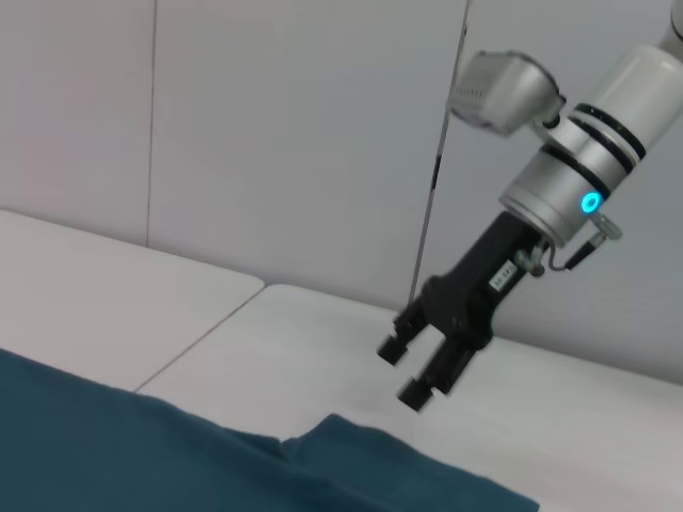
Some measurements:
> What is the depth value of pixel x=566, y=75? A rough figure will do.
724 mm.
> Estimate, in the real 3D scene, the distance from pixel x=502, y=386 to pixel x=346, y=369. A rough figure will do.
That's roughly 166 mm.
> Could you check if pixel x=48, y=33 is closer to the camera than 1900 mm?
Yes
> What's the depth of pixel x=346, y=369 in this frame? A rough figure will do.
677 mm from the camera.
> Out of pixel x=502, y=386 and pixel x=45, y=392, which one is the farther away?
Pixel x=502, y=386 is the farther one.
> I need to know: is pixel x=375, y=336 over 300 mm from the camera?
Yes
